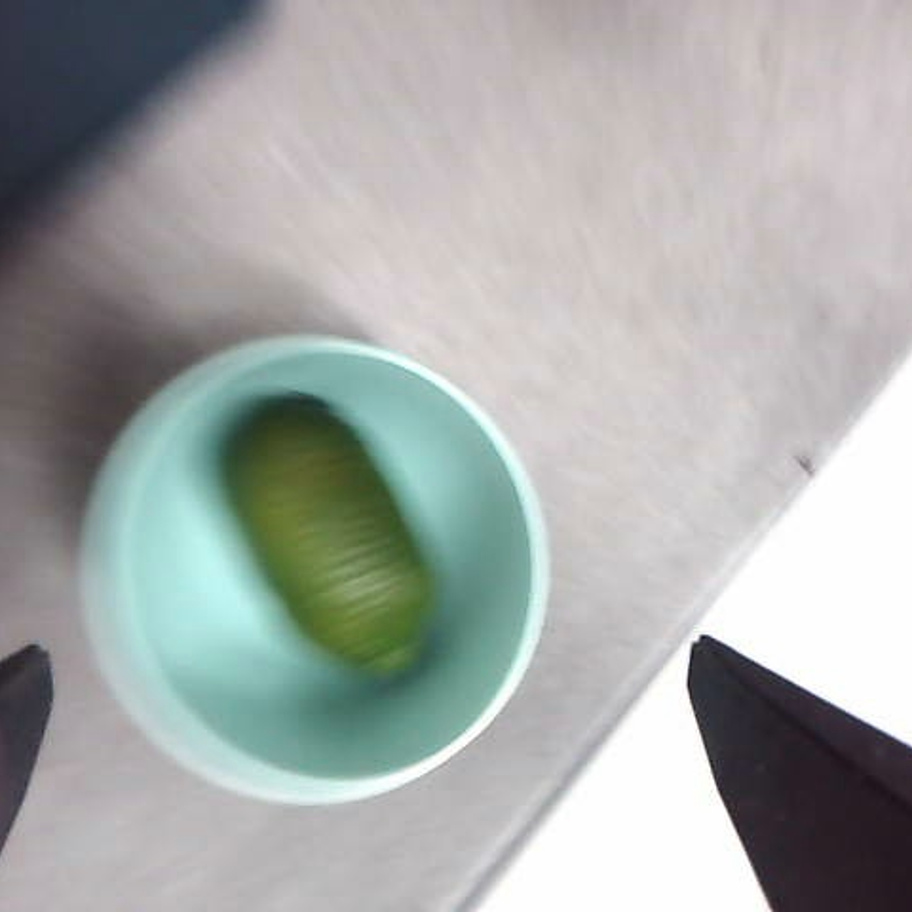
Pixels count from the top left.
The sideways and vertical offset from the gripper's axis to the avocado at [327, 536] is 1.4 centimeters to the left and 3.4 centimeters down.
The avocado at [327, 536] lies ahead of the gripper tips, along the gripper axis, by 11.1 centimeters.
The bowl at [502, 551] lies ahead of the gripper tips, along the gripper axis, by 12.5 centimeters.
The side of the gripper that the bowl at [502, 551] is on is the right.
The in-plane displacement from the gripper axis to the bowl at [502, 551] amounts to 3.7 centimeters to the right and 4.5 centimeters down.
